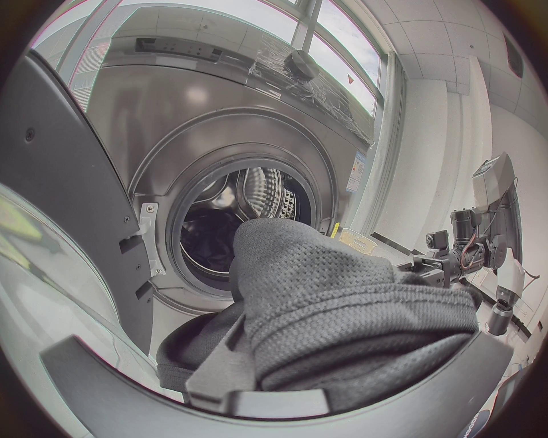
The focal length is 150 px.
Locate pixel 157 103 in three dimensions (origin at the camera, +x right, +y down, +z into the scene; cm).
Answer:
(-14.3, -14.1, 12.2)

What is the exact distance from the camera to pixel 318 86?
0.674ft

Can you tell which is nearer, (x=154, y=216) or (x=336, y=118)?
(x=154, y=216)

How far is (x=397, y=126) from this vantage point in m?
1.48

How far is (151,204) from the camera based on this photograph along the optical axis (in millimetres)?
171

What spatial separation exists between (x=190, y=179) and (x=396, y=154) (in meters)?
2.58

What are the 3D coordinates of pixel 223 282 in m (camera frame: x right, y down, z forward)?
(-0.128, 0.160, 0.345)

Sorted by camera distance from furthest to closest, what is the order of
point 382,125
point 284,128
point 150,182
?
1. point 382,125
2. point 284,128
3. point 150,182

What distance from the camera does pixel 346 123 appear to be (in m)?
0.27

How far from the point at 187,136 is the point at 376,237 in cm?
273.2

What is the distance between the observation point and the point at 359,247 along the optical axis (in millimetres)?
904

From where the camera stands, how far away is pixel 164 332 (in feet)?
0.82

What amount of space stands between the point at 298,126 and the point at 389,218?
2476 millimetres

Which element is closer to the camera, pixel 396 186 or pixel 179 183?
pixel 179 183

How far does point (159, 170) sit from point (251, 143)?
13.9cm

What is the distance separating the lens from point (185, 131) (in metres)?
0.16

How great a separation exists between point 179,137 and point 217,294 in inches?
12.17

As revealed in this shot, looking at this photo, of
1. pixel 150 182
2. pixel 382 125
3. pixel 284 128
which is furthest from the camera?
pixel 382 125

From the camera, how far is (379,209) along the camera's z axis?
6.317ft

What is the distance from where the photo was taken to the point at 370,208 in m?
1.72

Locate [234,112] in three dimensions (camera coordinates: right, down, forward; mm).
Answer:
(-55, -148, 176)

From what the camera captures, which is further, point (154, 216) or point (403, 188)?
point (403, 188)

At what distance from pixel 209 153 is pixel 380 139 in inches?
83.95
